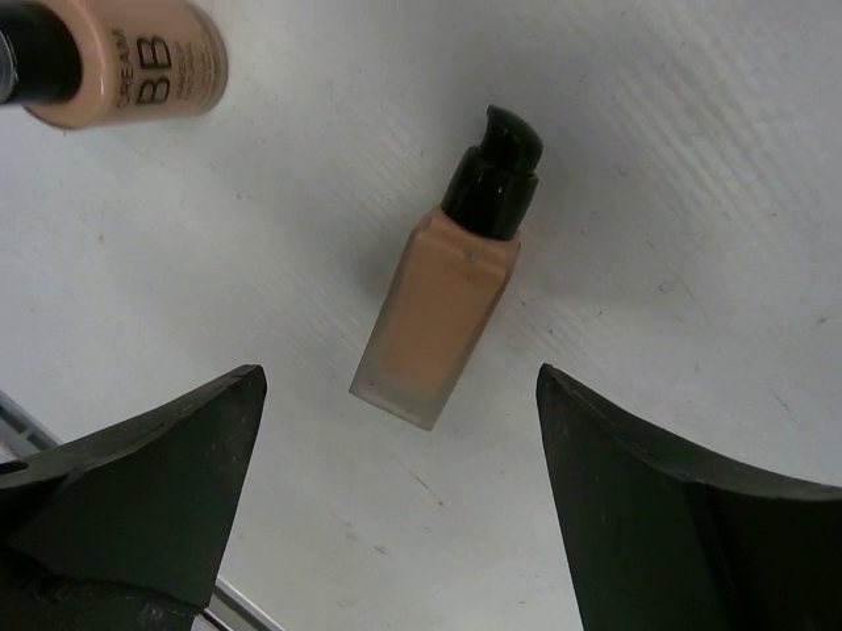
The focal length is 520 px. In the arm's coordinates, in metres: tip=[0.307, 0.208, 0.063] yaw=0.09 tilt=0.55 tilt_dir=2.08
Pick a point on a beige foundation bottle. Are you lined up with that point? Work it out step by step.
Beige foundation bottle: pixel (441, 316)
Where the gripper would land: (413, 356)
Error right in the image ≈ 0.009 m
Error up in the image ≈ 0.015 m
Image right, in the arm's axes = (cos(yaw), sin(yaw)) = (cos(0.09), sin(0.09)) = (0.996, 0.090)
Image up, in the arm's axes = (-sin(yaw), cos(yaw)) = (-0.090, 0.996)
Move = error right × image right + error up × image up = 0.009 × (0.996, 0.090) + 0.015 × (-0.090, 0.996) = (0.008, 0.016) m
New position = tip + move = (0.307, 0.208) + (0.008, 0.016) = (0.315, 0.224) m
Distance to move = √(0.008² + 0.016²) = 0.018 m
Lined up (within 0.02 m)? 0.018 < 0.02, so yes
